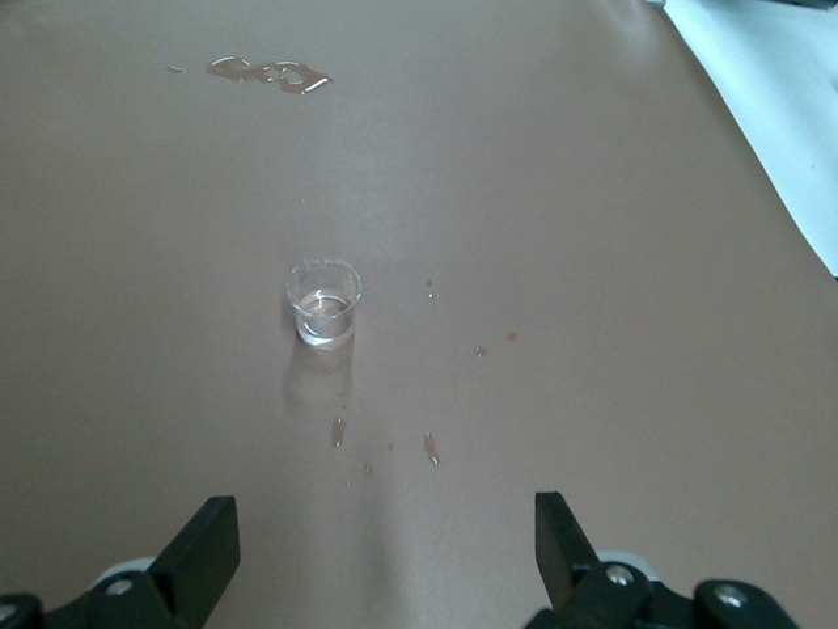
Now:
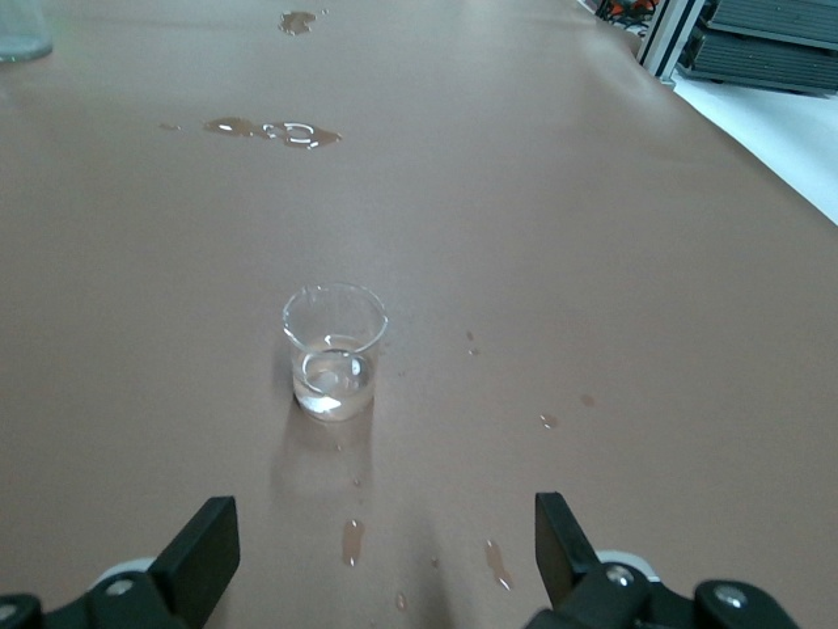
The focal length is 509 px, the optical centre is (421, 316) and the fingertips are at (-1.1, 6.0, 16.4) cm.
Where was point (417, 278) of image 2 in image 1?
[392, 229]
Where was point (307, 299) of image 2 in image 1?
[303, 269]
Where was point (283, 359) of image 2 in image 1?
[288, 306]
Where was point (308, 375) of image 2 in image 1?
[307, 321]
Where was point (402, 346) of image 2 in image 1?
[377, 291]
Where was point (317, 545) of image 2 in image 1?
[315, 434]
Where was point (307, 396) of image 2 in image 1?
[306, 335]
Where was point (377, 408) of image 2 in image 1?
[357, 341]
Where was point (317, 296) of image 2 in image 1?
[311, 266]
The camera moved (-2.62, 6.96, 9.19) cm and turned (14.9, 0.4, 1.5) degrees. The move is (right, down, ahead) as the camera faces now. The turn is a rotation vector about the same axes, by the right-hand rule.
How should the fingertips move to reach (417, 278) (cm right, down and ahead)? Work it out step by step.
Same point in image 1: (392, 229)
Lens distortion: small
With the camera's turn undone = (392, 229) rotated by (-14.9, -0.4, -1.5) degrees = (388, 363)
Parallax in y = 363 - 278 = 85 px
Pixels from centre = 363 - 316 = 47 px
Depth = (focal length × move down - pixels from centre × move ahead) / parallax = (509 × 6.96 - 47 × 9.19) / 85 = (3542.64 - 431.93) / 85 = 3110.71 / 85 = 36.6 cm
Right of the camera = (x - centre x) × depth / focal length = (417 - 421) × 36.6 / 509 = -0.3 cm
Down from the camera = (y - centre y) × depth / focal length = (278 - 316) × 36.6 / 509 = -2.7 cm
From the fingertips = (right, down, depth) - fingertips = (-0.3, -2.7, 36.6) - (-1.1, 6.0, 16.4) = (0.8, -8.7, 20.2) cm
Would closing now pinch that exact spot? no
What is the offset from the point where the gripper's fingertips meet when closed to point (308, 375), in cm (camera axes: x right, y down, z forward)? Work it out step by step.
Same point in image 1: (307, 321)
Lens distortion: small
With the camera's turn undone = (307, 321) rotated by (-14.9, -0.4, -1.5) degrees = (301, 460)
Parallax in y = 460 - 375 = 85 px
Pixels from centre = 460 - 316 = 144 px
Depth = (focal length × move down - pixels from centre × move ahead) / parallax = (509 × 6.96 - 144 × 9.19) / 85 = (3542.64 - 1323.36) / 85 = 2219.28 / 85 = 26.1 cm
Right of the camera = (x - centre x) × depth / focal length = (308 - 421) × 26.1 / 509 = -5.8 cm
Down from the camera = (y - centre y) × depth / focal length = (375 - 316) × 26.1 / 509 = 3.0 cm
From the fingertips = (right, down, depth) - fingertips = (-5.8, 3.0, 26.1) - (-1.1, 6.0, 16.4) = (-4.7, -3.0, 9.7) cm
Would closing now pinch that exact spot? no
